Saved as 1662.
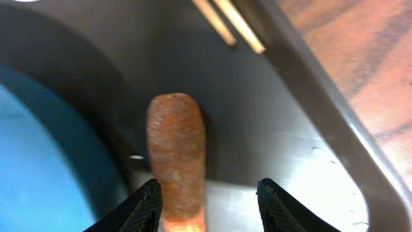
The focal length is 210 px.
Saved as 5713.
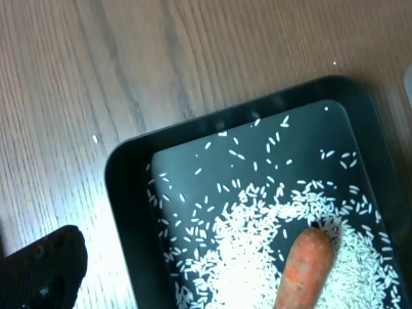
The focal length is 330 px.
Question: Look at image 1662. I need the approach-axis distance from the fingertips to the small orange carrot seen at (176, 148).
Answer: 6mm

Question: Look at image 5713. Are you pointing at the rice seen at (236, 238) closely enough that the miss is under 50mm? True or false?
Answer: False

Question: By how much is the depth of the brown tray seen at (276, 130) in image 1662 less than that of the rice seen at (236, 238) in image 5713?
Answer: 144mm

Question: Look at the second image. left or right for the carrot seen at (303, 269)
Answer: Right

